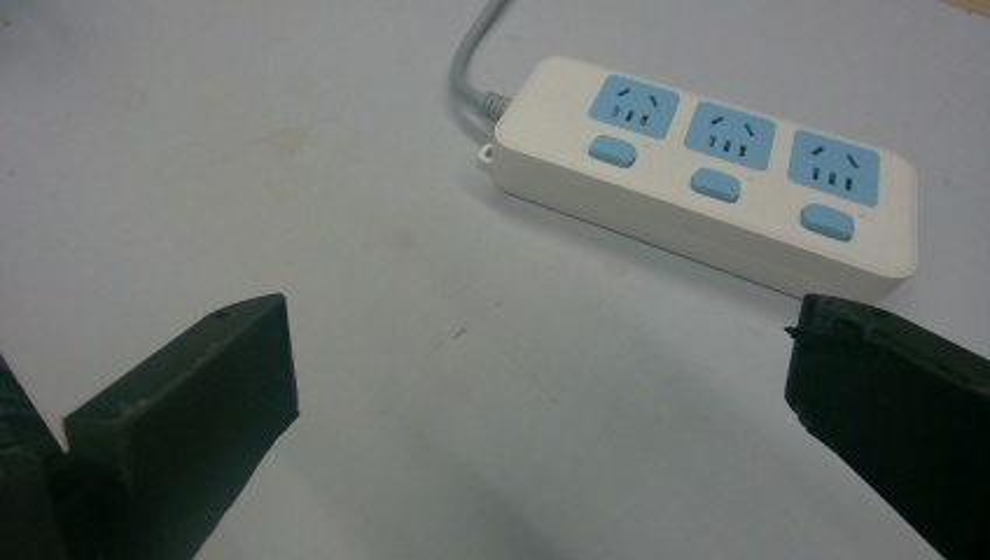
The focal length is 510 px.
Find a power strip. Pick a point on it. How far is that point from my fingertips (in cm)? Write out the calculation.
Where the fingertips would meet: at (534, 309), depth ≈ 11.2 cm
Power strip: at (781, 204), depth ≈ 19.4 cm
Forward = object depth - fingertip depth = 19.4 - 11.2 = 8.2 cm
Right of the fingertips ≈ 10.1 cm
Down from the fingertips ≈ -3.6 cm
Straight-line distance = √(forward² + right² + down²) = √(8.2² + 10.1² + (-3.6)²) = 13.5 cm
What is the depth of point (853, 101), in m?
0.276
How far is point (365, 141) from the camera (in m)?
0.250
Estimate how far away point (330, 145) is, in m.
0.248
